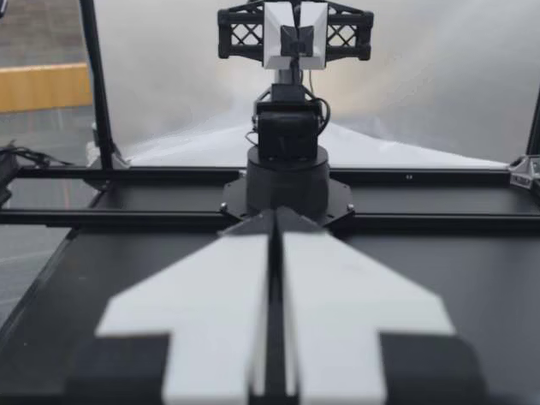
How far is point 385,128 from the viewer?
108.6cm

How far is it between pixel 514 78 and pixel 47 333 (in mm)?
852

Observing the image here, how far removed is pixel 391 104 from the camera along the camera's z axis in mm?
1061

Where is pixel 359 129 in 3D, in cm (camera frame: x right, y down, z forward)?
(17.9, -14.7, 110.3)

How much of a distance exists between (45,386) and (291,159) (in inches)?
13.54

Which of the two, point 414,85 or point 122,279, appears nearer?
point 122,279

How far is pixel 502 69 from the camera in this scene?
0.965 m

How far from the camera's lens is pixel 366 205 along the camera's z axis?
2.696ft

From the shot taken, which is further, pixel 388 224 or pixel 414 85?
pixel 414 85

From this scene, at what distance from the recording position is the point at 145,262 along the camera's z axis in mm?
682

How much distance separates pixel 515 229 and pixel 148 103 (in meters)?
0.676

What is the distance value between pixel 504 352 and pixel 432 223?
247mm

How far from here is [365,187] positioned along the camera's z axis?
34.59 inches

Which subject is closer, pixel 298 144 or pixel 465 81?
pixel 298 144

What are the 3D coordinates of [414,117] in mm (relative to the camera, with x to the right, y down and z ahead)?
(280, -164, 1059)

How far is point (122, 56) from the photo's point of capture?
0.985 metres

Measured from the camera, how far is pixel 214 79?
104.0 cm

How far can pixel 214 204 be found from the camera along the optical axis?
2.741 feet

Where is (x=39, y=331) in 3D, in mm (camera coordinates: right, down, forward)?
(-240, 135, 566)

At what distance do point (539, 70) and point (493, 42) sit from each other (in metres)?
0.093

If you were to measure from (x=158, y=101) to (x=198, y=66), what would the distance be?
0.331 feet
